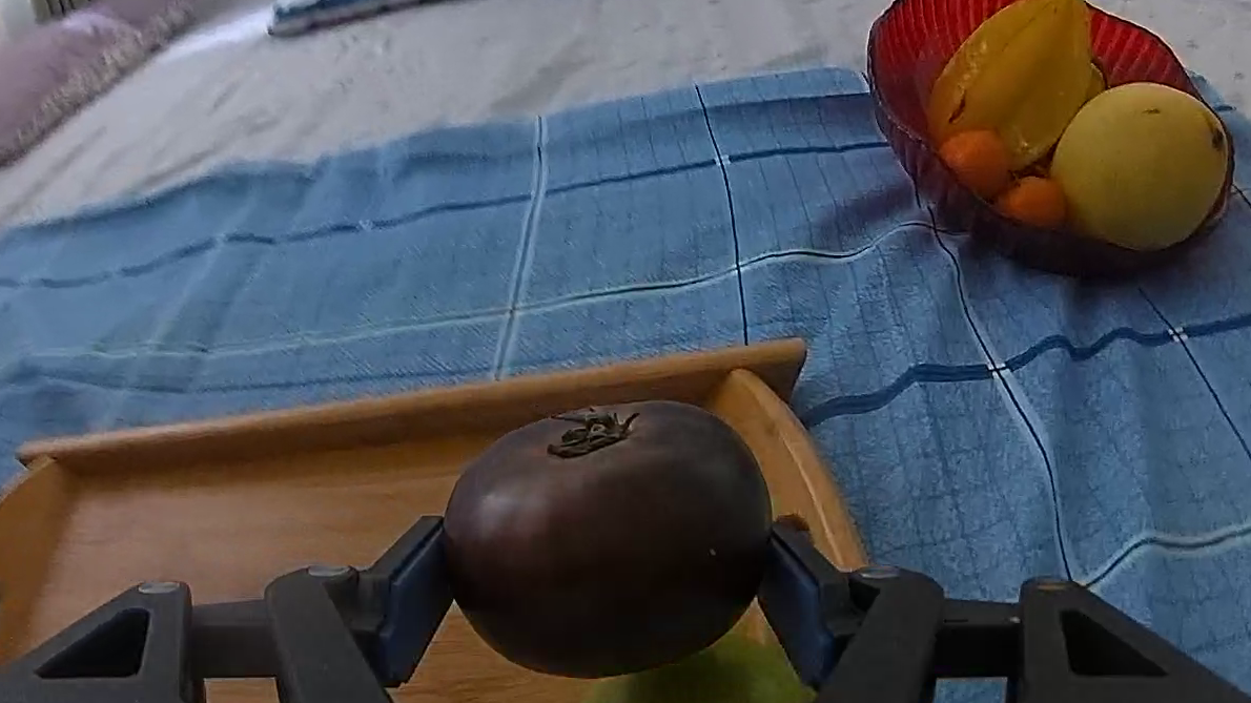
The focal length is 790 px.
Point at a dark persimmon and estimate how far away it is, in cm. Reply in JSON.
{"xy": [606, 550], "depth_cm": 11.5}
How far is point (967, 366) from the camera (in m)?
0.29
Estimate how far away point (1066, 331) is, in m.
0.29
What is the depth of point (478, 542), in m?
0.12
